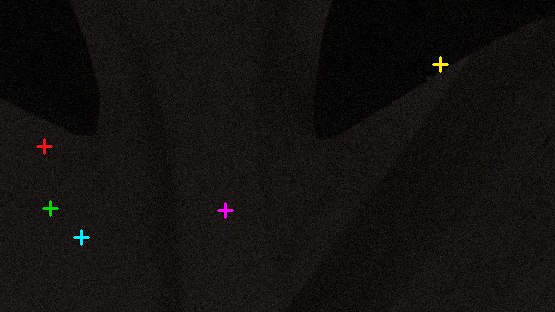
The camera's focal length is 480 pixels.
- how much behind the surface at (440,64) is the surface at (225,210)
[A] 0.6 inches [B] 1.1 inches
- [B]
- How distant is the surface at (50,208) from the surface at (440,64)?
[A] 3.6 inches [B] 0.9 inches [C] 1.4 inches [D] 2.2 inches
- [A]
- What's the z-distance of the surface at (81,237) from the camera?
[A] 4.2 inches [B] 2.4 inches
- [A]
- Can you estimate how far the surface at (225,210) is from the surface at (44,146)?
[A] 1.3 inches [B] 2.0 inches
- [B]
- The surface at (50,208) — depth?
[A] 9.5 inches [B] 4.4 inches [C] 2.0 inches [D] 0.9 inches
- [B]
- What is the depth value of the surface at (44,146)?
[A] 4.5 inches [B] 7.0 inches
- [A]
